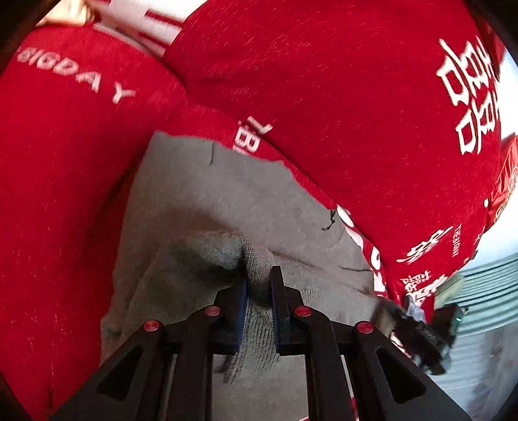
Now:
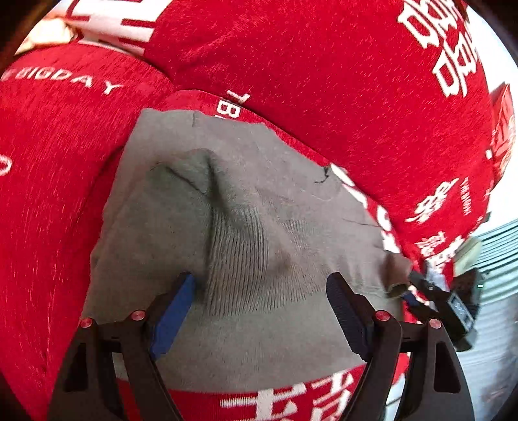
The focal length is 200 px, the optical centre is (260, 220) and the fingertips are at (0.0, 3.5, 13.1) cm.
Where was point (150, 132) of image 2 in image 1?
[165, 168]
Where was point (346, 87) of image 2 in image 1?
[371, 136]
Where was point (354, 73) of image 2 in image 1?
[381, 123]
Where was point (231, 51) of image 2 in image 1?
[262, 77]
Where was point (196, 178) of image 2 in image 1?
[225, 262]
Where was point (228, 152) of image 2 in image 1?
[247, 198]
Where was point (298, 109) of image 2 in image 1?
[319, 152]
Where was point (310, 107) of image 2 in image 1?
[331, 152]
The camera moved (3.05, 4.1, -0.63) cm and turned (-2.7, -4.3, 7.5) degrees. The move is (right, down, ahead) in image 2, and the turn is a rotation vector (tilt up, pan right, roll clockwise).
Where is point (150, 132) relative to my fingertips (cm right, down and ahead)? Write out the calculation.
Match in image 1: (165, 168)
Lens distortion: too large to triangulate
Depth: about 15.3 cm
Right of the camera: about -10.3 cm
Down from the camera: about -8.2 cm
Offset = (right, down, depth) - fingertips = (-10.3, -8.2, 15.3) - (0.0, 3.5, 13.1) = (-10.3, -11.7, 2.2) cm
Between the fingers? no
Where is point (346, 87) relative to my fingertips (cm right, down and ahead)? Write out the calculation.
Match in image 1: (371, 136)
Lens distortion: large, but it mostly cancels out here
With the camera's turn undone = (371, 136) rotated by (2.7, 4.3, -7.5) degrees = (381, 105)
Parallax in x = 381 - 346 = 35 px
Pixels from centre = 381 - 260 = 121 px
Depth = (focal length * move right - pixels from centre * move ahead) / parallax = (200 * 3.05 - 121 * (-0.63)) / 35 = (610 - (-76.23)) / 35 = 686.23 / 35 = 19.6 cm
Right of the camera: about 11.0 cm
Down from the camera: about -17.0 cm
Offset = (right, down, depth) - fingertips = (11.0, -17.0, 19.6) - (0.0, 3.5, 13.1) = (11.0, -20.5, 6.5) cm
Between the fingers? no
